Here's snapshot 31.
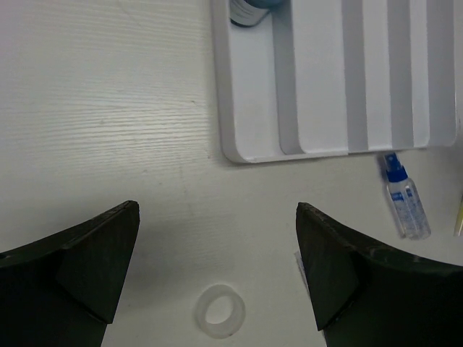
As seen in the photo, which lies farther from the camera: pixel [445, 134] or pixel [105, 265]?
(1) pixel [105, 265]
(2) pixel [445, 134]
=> 2
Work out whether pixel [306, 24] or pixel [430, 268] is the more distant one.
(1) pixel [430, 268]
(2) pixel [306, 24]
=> 2
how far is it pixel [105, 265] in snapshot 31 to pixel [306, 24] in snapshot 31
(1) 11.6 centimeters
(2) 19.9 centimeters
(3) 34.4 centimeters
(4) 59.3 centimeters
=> 3
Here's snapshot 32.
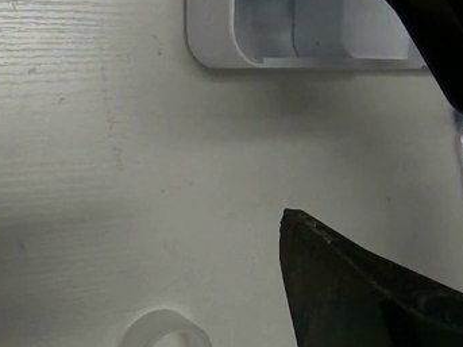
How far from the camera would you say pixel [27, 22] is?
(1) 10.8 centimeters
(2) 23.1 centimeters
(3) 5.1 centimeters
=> 2
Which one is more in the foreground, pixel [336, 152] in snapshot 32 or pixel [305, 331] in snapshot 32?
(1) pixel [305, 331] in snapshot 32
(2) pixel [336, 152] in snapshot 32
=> 1
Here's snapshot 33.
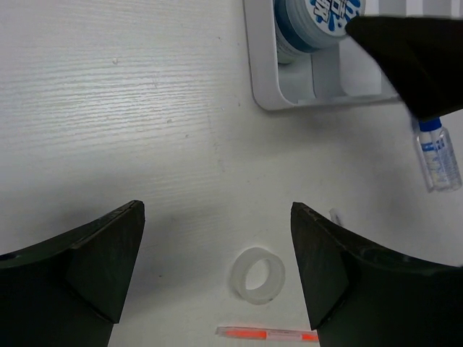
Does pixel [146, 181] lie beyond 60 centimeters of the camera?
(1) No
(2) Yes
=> 1
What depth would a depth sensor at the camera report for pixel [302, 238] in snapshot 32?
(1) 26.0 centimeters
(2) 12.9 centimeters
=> 2
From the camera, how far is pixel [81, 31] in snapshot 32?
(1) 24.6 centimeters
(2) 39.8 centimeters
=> 1
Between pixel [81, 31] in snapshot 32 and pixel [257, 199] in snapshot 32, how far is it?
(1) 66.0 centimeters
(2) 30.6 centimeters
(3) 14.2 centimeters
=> 3
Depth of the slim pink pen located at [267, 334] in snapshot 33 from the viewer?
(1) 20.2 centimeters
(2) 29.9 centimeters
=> 2
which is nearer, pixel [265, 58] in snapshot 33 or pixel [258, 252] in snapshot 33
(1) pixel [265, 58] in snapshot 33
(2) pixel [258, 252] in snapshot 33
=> 1
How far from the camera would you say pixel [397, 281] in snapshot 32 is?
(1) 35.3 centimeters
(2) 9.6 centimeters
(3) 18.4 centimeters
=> 2
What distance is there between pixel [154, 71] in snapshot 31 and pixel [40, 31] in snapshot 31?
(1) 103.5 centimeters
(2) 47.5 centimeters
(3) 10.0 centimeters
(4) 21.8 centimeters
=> 3
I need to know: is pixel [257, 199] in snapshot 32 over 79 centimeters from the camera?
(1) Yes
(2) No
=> 2
